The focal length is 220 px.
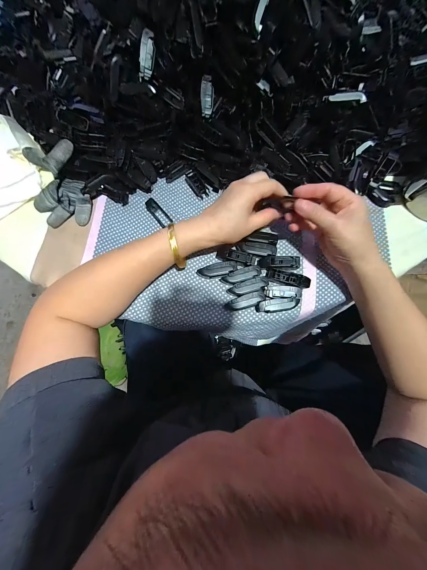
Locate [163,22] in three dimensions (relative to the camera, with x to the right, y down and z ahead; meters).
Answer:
(-0.058, -0.304, 0.250)

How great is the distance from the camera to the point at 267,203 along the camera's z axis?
0.287 metres

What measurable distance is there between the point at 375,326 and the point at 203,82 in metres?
0.385

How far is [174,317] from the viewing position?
298mm

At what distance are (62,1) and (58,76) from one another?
8.5cm

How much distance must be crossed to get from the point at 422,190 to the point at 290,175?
18.2 centimetres

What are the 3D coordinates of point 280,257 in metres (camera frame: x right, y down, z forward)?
(0.093, -0.038, 0.300)

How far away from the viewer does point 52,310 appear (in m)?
0.246

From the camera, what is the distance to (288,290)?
0.287 metres

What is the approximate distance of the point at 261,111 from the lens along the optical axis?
0.295 m

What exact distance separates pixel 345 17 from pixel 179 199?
0.285m

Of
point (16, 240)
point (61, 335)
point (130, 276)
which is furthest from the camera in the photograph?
point (16, 240)

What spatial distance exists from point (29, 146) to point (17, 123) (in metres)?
0.063

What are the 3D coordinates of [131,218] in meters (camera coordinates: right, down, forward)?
(-0.128, -0.104, 0.336)

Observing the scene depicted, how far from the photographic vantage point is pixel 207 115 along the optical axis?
293 millimetres

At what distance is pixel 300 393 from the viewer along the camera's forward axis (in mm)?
432

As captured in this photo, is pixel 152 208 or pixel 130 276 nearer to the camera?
pixel 130 276

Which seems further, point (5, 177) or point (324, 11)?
point (5, 177)

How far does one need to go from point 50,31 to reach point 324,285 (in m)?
0.535

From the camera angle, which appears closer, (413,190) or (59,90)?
(413,190)

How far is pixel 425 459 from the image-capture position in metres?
0.207

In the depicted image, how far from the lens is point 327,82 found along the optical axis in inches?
11.44

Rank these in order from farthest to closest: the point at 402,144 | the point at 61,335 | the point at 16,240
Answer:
the point at 16,240 → the point at 402,144 → the point at 61,335
